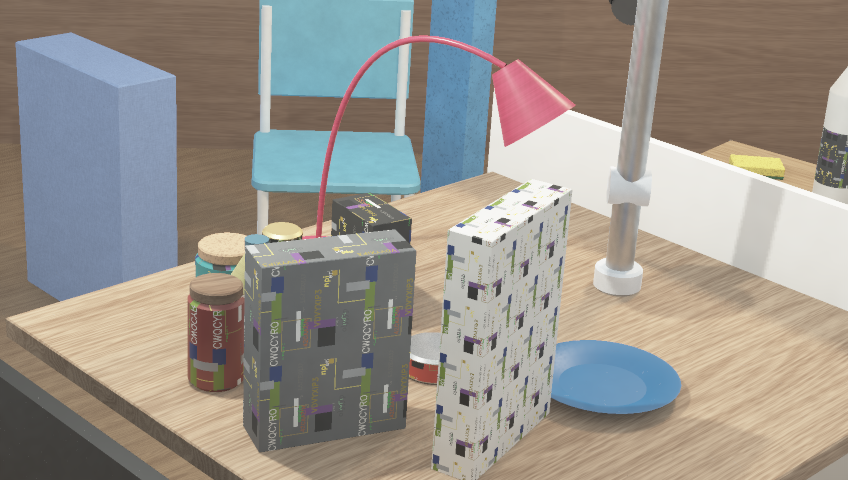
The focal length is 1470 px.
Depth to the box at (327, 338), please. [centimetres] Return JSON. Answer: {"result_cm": 165}
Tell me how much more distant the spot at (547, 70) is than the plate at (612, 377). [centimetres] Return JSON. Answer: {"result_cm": 345}
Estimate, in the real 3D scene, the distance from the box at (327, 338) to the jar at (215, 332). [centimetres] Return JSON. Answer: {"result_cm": 18}
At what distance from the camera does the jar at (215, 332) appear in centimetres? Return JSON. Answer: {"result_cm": 175}
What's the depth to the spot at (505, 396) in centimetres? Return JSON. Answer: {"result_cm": 166}
